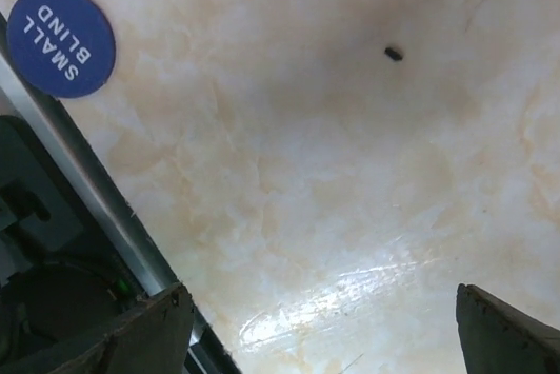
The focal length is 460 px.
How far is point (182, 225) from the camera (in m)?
0.235
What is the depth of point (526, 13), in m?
0.202
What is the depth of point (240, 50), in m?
0.207
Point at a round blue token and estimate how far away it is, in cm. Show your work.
Pixel: (61, 38)
Opposite edges: (7, 41), (114, 41)
Size in pixels = 114 - 7 = 107 px
Physical size: about 4.8 cm
Distance = focal length * physical size / size in pixels = 460 * 4.8 / 107 = 20.6 cm
